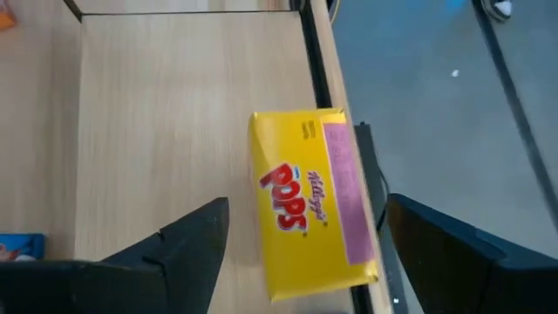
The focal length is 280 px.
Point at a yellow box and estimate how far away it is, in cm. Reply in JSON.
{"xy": [316, 240], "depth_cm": 10.3}
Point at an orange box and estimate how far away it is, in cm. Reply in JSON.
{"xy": [9, 21], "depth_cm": 27.7}
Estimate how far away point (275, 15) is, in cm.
27.1
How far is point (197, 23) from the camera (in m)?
0.257
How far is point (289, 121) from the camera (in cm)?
11.4
